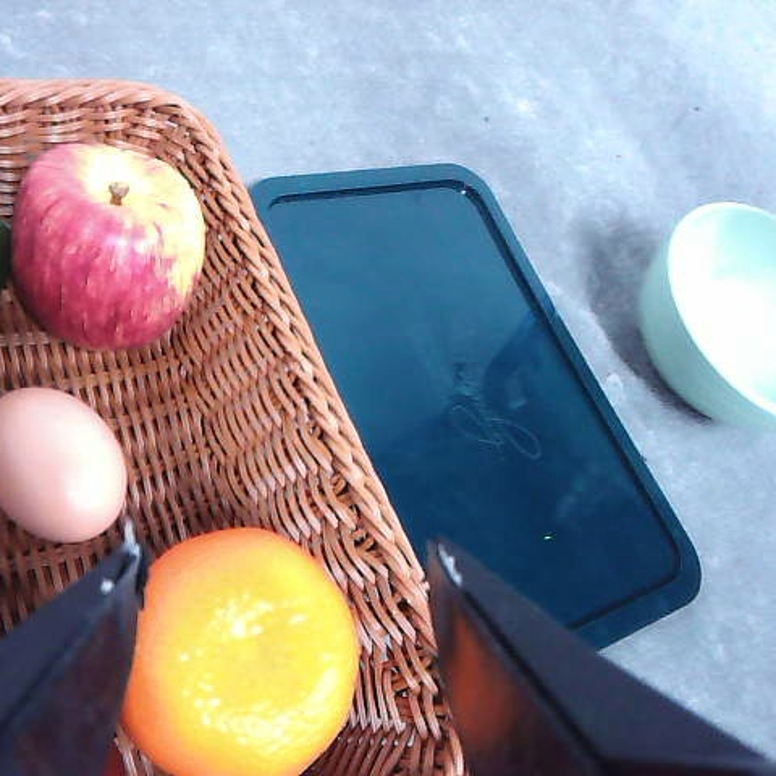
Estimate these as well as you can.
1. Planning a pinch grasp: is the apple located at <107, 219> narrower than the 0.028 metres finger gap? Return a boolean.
False
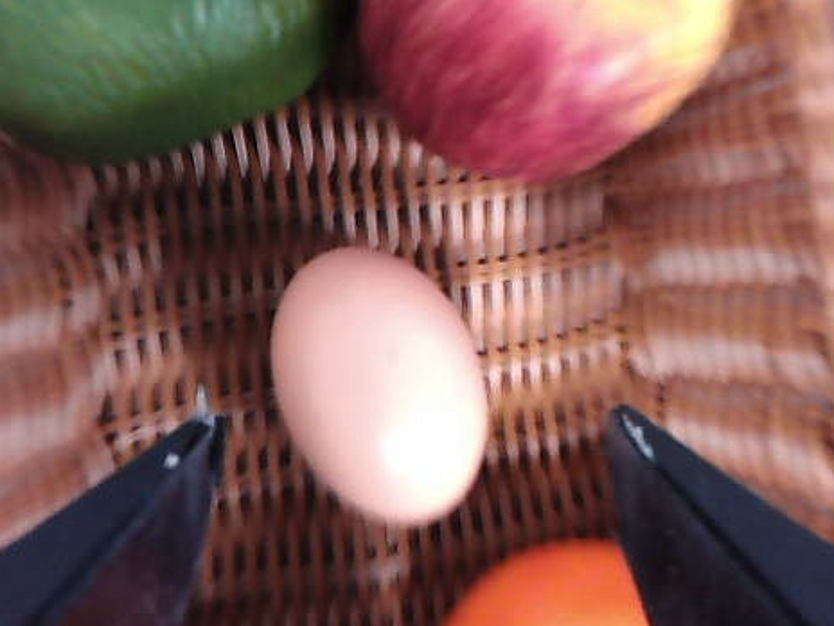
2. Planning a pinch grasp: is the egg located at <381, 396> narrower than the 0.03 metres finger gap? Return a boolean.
False
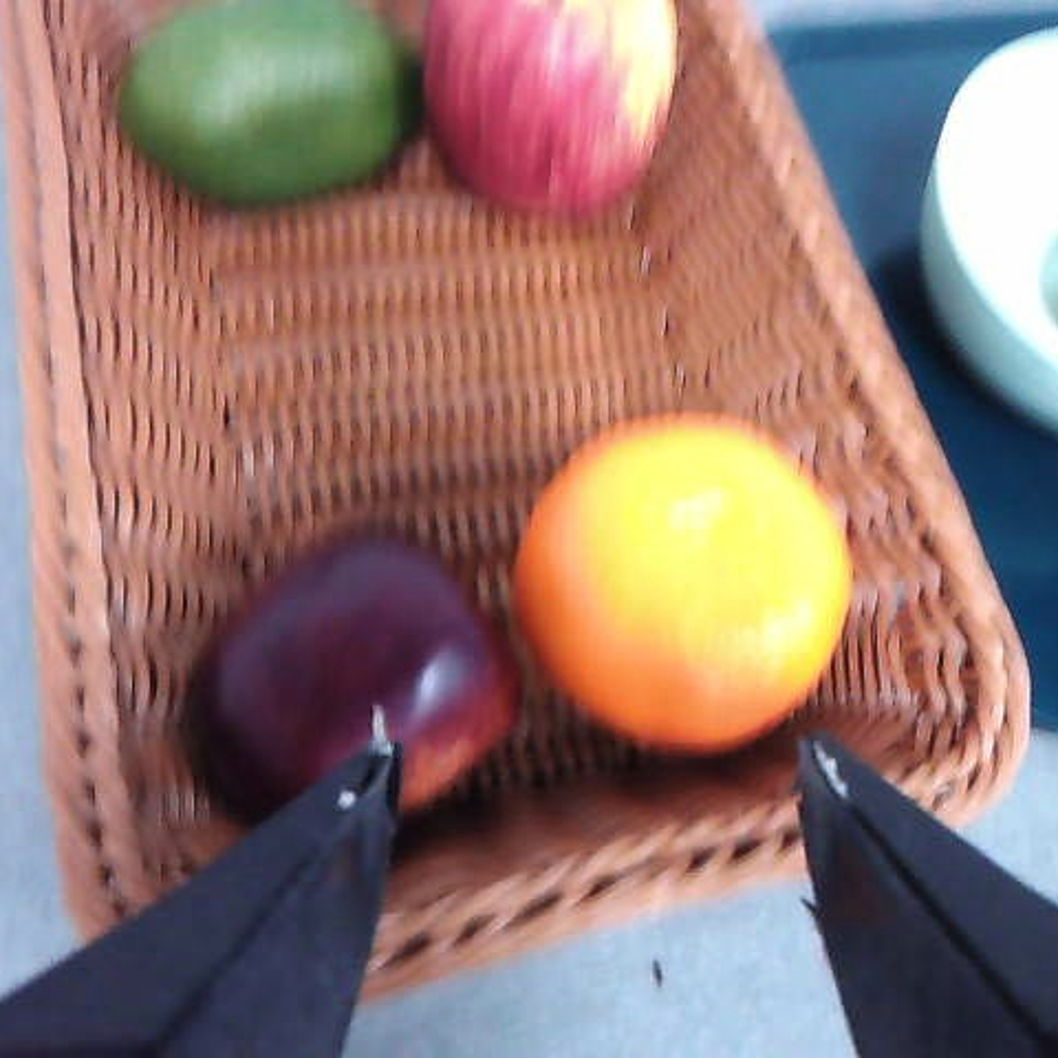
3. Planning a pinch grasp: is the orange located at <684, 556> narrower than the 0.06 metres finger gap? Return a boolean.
False
